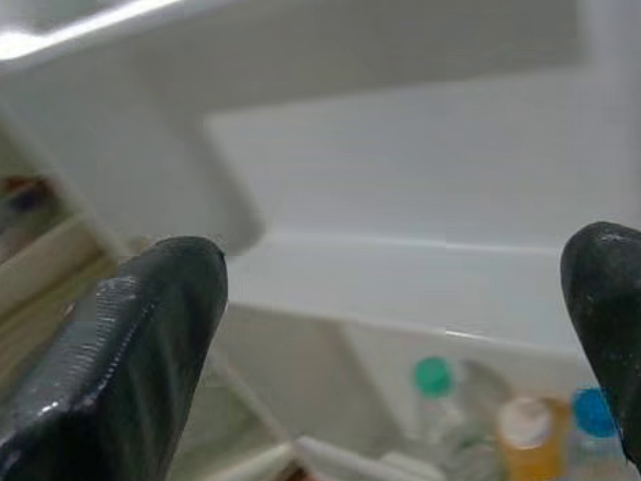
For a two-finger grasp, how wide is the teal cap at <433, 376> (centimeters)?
Around 3.1 cm, I'd say.
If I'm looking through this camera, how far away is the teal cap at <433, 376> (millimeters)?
Roughly 464 mm.
